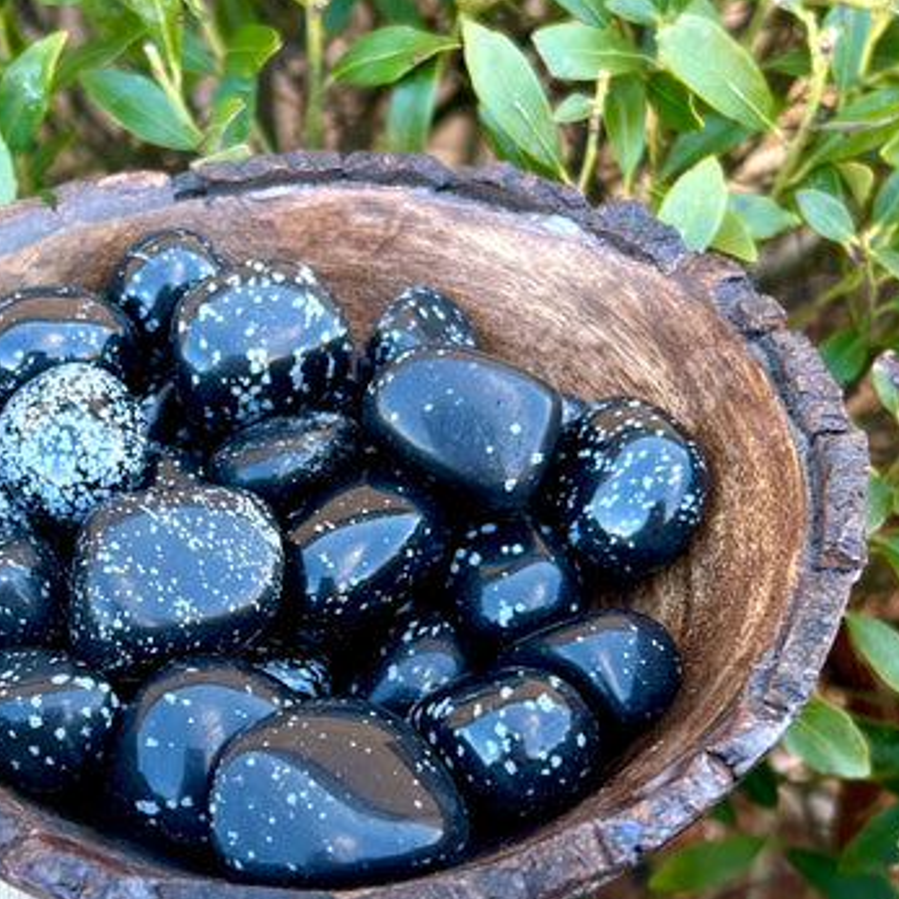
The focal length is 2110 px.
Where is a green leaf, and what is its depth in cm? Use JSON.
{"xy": [511, 97], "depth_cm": 34.9}
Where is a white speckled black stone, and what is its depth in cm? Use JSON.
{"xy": [332, 799], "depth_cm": 26.9}
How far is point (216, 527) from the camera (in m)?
0.297
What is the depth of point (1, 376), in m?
0.321
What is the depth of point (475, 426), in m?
0.304
